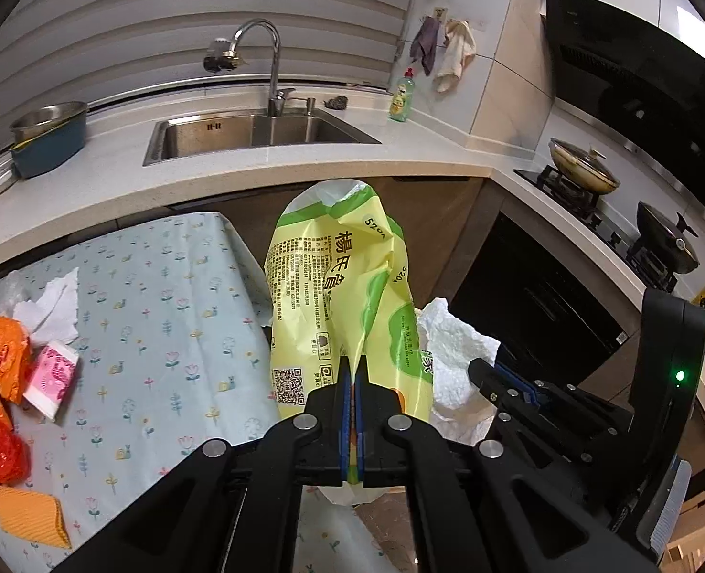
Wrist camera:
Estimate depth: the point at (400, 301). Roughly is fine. Approximately 6 inches.
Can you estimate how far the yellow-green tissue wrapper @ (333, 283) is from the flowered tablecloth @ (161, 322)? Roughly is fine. The distance is about 10 inches.
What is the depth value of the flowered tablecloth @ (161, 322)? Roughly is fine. Looks like 12 inches.
